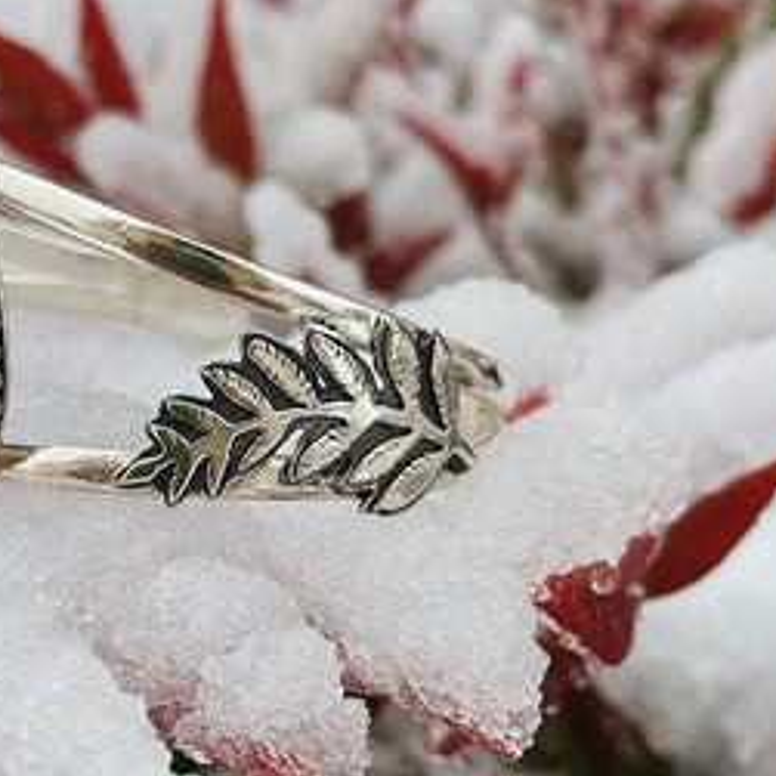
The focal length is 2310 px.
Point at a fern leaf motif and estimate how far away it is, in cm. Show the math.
Location: (316, 418)
Edges: (119, 474), (459, 400)
Span in pixels = sqrt((459 - 119)**2 + (474 - 400)**2) = 348 px
Real span ~ 2.8 cm
Depth = focal length * real span / span in pixels = 2310 * 2.8 / 348 = 18.6 cm
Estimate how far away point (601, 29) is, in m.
0.235
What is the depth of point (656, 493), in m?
0.169
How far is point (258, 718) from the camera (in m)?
0.152
